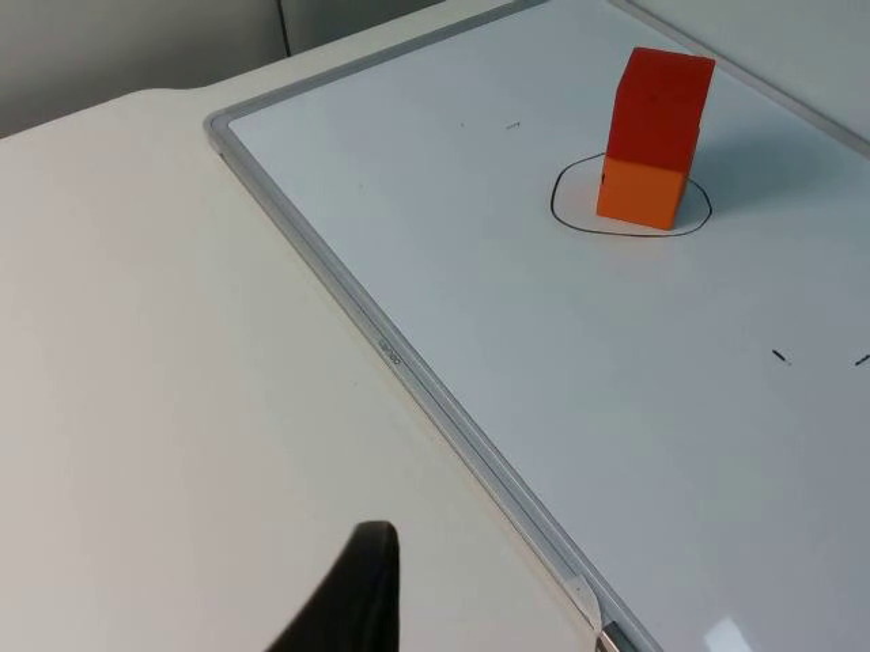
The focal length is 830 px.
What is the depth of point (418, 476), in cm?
44.5
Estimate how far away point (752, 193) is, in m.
0.579
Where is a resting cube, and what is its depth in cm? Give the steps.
Position in the image: (662, 88)
Endpoints: (633, 221), (671, 53)
Apparent size = √((671 - 633)² + (221 - 53)²) = 172 px
Physical size ≈ 10.6 cm
Depth = focal length × physical size / apparent size = 830 × 10.6 / 172 = 51.2 cm
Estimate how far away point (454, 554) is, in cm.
41.4
